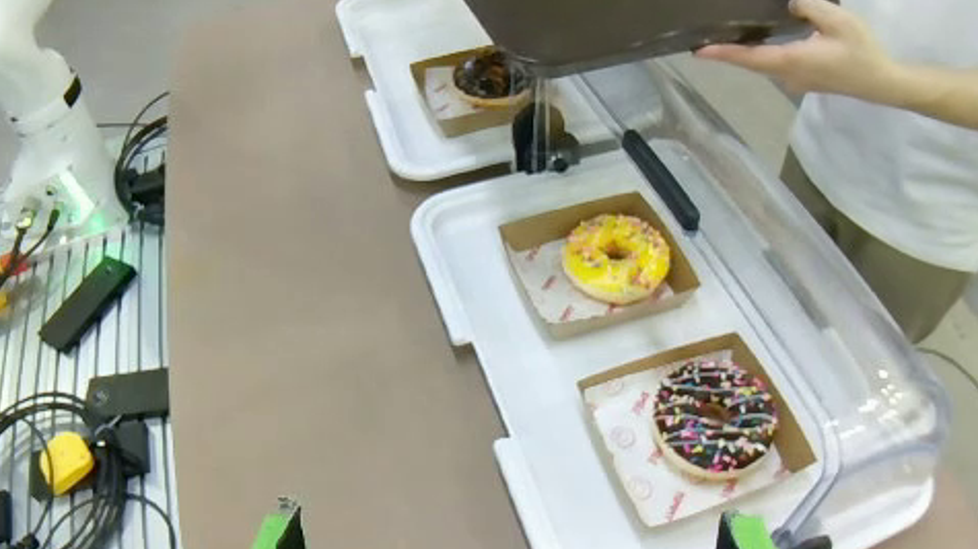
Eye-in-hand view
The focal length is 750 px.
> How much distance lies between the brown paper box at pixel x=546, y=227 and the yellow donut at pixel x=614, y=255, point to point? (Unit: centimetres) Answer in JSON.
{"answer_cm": 7.2}
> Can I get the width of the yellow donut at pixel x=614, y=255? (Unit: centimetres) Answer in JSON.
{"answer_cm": 9.2}
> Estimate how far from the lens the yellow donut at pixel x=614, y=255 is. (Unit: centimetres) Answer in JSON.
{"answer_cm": 65.4}
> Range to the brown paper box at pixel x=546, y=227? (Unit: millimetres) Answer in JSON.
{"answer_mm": 685}
